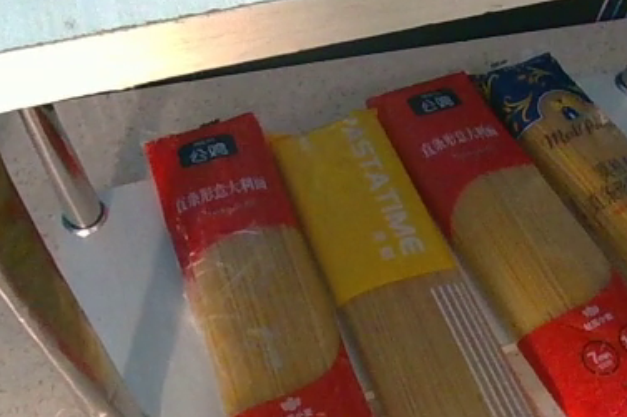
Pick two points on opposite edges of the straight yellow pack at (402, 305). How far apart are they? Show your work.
Actual span ≈ 7.8 cm
Opposite edges: (352, 328), (463, 279)
Span in pixels = √((463 − 352)² + (328 − 279)²) = 121 px
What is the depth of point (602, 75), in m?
0.56
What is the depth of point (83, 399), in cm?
28.2
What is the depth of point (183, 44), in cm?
14.3
